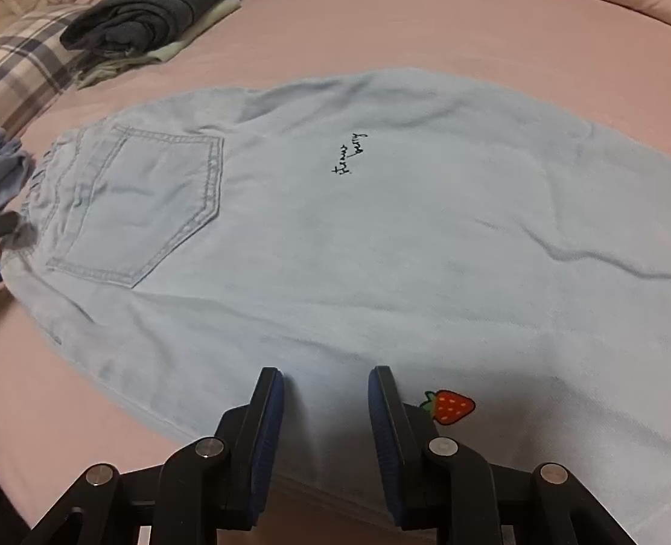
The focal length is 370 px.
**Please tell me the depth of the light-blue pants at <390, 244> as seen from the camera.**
Somewhere near 15.4 cm.

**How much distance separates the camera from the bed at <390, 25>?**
30.6 cm.

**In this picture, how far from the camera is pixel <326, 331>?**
13.9 cm.

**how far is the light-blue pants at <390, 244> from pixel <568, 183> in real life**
About 9.5 cm, straight-line.

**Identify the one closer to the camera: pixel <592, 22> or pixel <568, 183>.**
That's pixel <568, 183>.

